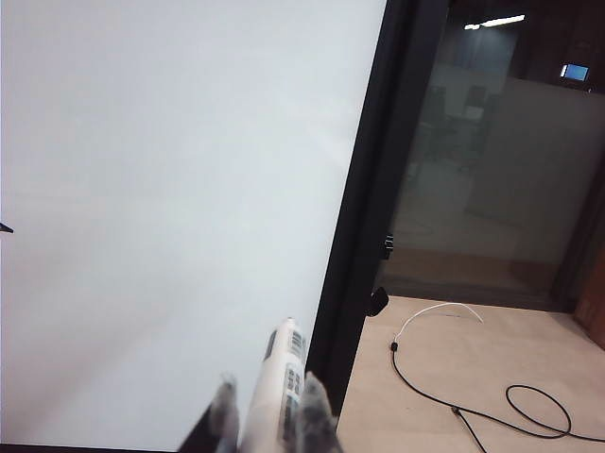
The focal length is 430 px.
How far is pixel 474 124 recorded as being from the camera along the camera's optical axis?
2.15 meters

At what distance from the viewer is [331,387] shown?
1.207 ft

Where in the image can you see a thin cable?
(454,406)

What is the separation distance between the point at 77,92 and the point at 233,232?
0.14 meters

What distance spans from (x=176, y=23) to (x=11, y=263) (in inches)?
8.15

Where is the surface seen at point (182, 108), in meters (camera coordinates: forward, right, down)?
(0.290, -0.084, -0.079)

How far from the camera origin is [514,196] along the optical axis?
234.1 cm

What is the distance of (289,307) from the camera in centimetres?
35.1

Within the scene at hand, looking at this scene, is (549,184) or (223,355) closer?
(223,355)

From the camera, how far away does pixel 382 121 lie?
300mm

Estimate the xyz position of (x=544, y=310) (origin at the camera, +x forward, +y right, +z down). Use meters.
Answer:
(2.636, 1.440, 0.519)

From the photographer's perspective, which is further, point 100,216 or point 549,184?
point 549,184

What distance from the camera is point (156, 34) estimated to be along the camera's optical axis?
273 mm

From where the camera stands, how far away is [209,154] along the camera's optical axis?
0.990 ft

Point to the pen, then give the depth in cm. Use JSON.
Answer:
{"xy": [280, 391], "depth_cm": 9.8}

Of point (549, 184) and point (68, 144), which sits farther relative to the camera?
point (549, 184)

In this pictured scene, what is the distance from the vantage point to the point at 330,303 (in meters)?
0.35

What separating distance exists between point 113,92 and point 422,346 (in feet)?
6.26

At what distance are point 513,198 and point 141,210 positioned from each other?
7.819 ft
